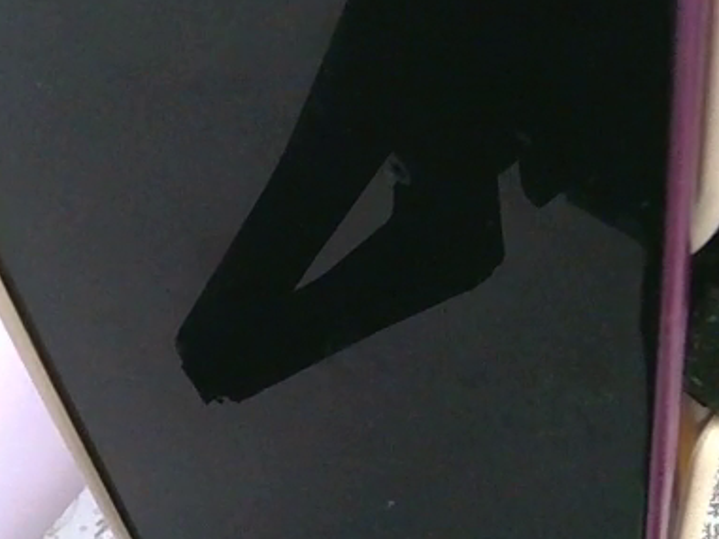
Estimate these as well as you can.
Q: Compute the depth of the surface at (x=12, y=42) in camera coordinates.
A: The distance from the camera to the surface at (x=12, y=42) is 69 millimetres.
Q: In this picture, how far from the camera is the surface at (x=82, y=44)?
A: Measured from the camera, the surface at (x=82, y=44) is 68 millimetres away.
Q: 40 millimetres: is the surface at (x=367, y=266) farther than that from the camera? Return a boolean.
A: true
